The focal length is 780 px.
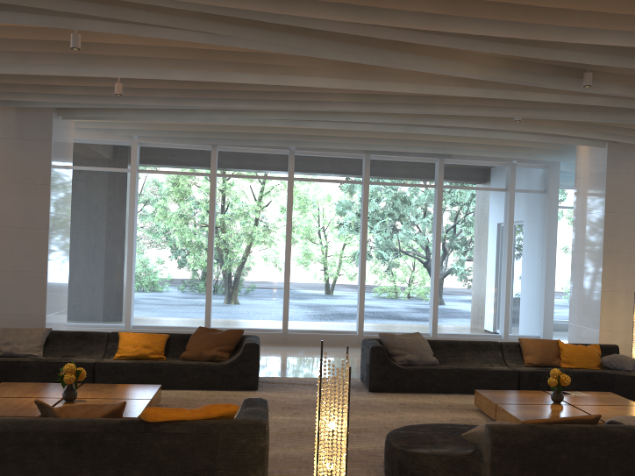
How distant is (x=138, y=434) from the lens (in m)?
4.93

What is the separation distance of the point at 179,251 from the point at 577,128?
721cm

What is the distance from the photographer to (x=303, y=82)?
8.56 meters

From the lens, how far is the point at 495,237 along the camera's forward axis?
1458 centimetres

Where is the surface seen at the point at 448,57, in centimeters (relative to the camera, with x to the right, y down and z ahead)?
(125, -172, 739)

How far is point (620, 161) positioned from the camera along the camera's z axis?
1202cm

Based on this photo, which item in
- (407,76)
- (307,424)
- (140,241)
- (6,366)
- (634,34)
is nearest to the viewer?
(634,34)

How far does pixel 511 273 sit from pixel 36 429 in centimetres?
1112

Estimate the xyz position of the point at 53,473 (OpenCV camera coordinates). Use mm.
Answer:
(-1628, 1463, 4887)

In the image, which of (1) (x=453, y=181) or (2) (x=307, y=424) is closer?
(2) (x=307, y=424)

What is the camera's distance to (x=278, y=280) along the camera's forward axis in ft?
46.8

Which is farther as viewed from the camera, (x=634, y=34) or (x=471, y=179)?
(x=471, y=179)

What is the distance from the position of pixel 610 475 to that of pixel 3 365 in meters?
6.81

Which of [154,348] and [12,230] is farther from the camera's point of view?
[12,230]

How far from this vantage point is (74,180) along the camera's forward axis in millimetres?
14041

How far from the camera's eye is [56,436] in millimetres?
4896

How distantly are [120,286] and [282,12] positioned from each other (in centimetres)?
909

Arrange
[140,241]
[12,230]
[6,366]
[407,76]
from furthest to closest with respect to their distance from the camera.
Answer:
[140,241] > [12,230] > [6,366] > [407,76]

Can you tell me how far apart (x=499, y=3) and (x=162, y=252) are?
9326 millimetres

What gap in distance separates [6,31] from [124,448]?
5.11m

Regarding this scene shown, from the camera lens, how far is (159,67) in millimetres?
8437

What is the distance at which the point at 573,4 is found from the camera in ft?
19.6

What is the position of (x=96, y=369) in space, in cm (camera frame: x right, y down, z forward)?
(-255, 152, 912)
